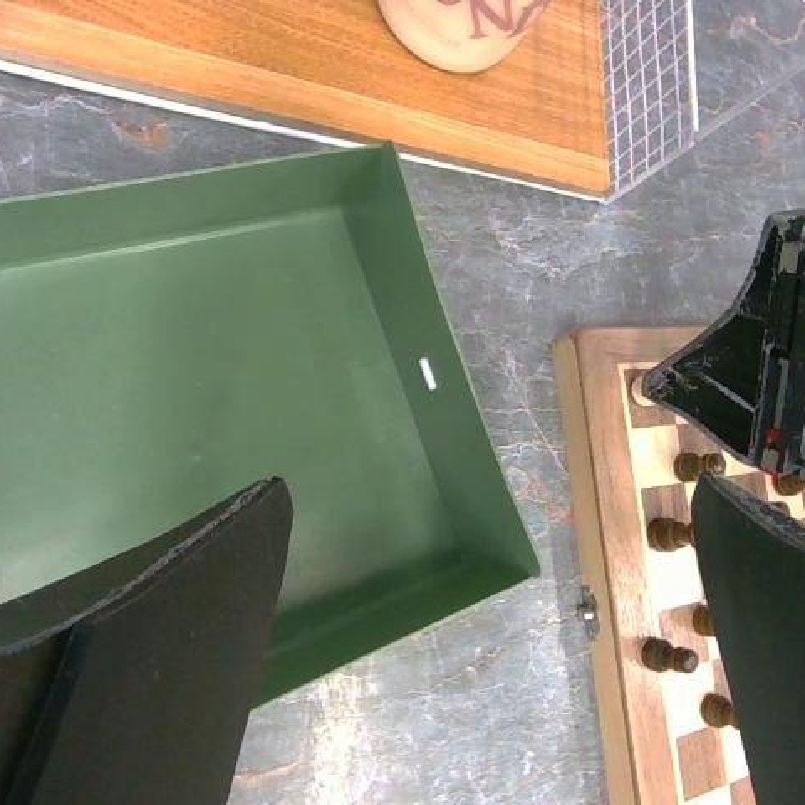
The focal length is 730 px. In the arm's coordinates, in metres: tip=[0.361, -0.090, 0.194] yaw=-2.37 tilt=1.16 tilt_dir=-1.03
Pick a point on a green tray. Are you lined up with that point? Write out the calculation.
Green tray: at (76, 356)
Spot straight below the gripper: (294, 534)
Offset right in the image ≈ -0.087 m
Offset up in the image ≈ 0.065 m
Image right, in the arm's axes = (cos(yaw), sin(yaw)) = (cos(-2.37), sin(-2.37)) = (-0.717, -0.697)
Image up, in the arm's axes = (-sin(yaw), cos(yaw)) = (0.697, -0.717)
Move = offset right × image right + offset up × image up = -0.087 × (-0.717, -0.697) + 0.065 × (0.697, -0.717) = (0.108, 0.014) m
Goal = tip + move = (0.361, -0.090) + (0.108, 0.014) = (0.469, -0.076) m
Length of the move = √(0.108² + 0.014²) = 0.109 m
Lined up (within 0.02 m)? 0.109 ≥ 0.02, so no
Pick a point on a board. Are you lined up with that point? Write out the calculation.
Board: at (678, 762)
Spot straight below the gripper: (294, 534)
Offset right in the image ≈ 0.187 m
Offset up in the image ≈ -0.107 m
Image right, in the arm's axes = (cos(yaw), sin(yaw)) = (cos(-2.37), sin(-2.37)) = (-0.717, -0.697)
Image up, in the arm's axes = (-sin(yaw), cos(yaw)) = (0.697, -0.717)
Move = offset right × image right + offset up × image up = 0.187 × (-0.717, -0.697) + (-0.107) × (0.697, -0.717) = (-0.209, -0.054) m
Goal = tip + move = (0.361, -0.090) + (-0.209, -0.054) = (0.152, -0.144) m
Length of the move = √((-0.209)² + (-0.054)²) = 0.216 m
Lined up (within 0.02 m)? 0.216 ≥ 0.02, so no
